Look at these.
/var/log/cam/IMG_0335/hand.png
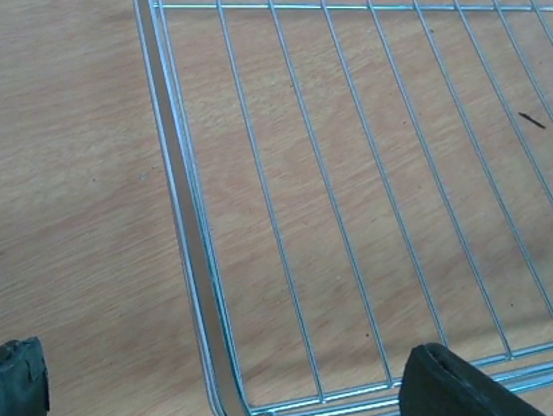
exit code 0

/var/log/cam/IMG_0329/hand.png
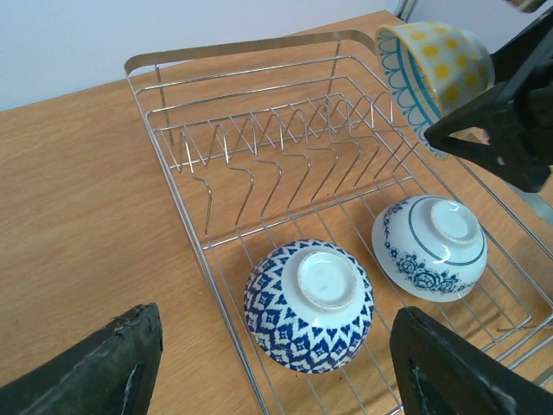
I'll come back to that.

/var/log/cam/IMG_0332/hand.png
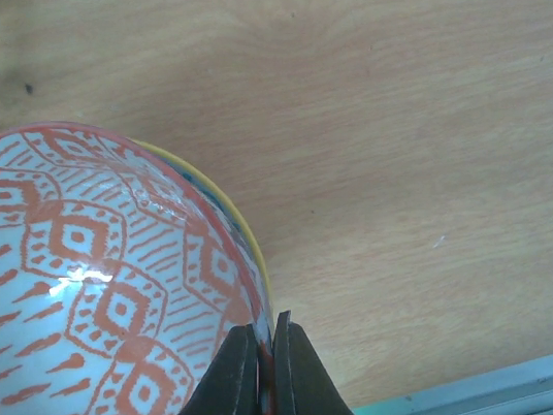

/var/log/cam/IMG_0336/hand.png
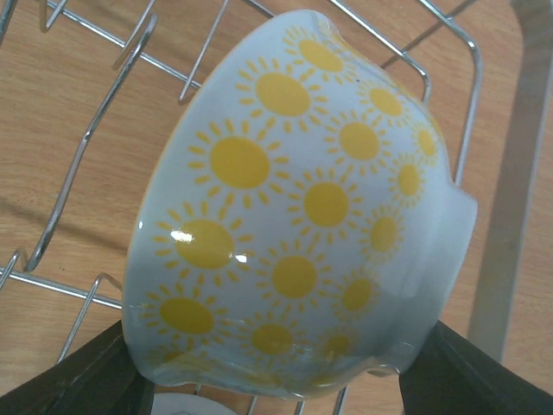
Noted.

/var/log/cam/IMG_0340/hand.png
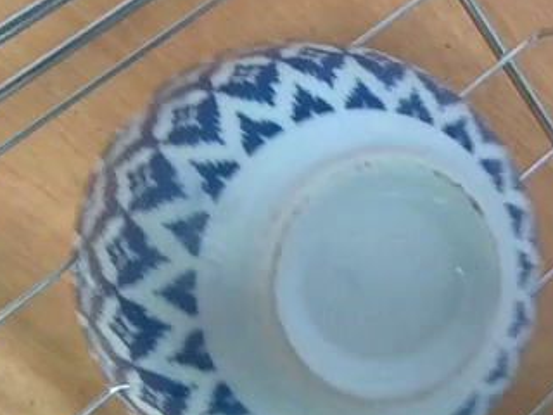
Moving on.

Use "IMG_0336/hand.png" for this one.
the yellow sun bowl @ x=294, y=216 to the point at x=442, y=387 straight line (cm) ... 4.5
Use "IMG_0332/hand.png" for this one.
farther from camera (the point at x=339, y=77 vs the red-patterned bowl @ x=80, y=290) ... point at x=339, y=77
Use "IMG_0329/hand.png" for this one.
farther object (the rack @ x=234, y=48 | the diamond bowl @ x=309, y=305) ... rack
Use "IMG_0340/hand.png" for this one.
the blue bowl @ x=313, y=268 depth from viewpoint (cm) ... 12.5
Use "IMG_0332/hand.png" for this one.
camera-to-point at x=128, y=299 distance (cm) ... 14.1
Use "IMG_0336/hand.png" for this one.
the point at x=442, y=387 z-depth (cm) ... 6.6
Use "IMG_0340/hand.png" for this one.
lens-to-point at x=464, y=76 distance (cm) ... 22.3
